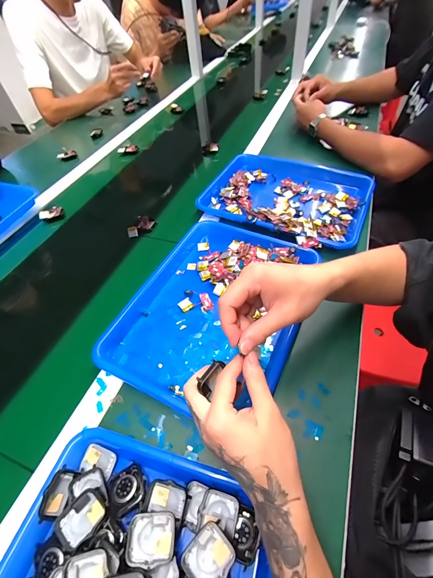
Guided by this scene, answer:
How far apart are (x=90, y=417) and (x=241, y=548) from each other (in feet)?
0.748

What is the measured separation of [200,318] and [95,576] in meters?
0.292

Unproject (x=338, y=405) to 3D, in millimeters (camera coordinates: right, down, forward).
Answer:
(157, 150, 344)

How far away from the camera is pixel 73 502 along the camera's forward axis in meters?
0.287

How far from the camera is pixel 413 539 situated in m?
0.302

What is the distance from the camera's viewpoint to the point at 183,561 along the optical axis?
0.800ft

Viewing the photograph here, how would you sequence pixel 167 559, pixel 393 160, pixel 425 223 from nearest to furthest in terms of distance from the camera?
pixel 167 559 < pixel 393 160 < pixel 425 223

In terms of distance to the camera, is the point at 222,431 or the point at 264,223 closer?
the point at 222,431

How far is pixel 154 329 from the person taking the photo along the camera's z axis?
42.2 centimetres

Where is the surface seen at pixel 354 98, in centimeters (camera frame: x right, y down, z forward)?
(41.0, -56.2, 79.9)

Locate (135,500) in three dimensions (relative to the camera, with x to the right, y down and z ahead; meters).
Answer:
(-0.083, 0.218, 0.278)

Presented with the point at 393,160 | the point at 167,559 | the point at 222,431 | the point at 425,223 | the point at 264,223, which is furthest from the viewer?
the point at 425,223

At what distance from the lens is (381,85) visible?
79.0cm

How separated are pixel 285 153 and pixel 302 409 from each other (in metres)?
0.792

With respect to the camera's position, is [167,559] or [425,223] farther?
[425,223]

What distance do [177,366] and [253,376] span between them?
0.513ft

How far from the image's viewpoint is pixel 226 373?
0.257 m

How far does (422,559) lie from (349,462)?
133 millimetres

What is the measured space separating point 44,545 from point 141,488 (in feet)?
0.341

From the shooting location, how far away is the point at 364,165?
65.1cm

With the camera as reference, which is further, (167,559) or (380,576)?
(380,576)

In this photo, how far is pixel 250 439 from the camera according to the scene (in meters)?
0.219

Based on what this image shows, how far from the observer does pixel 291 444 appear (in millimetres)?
230
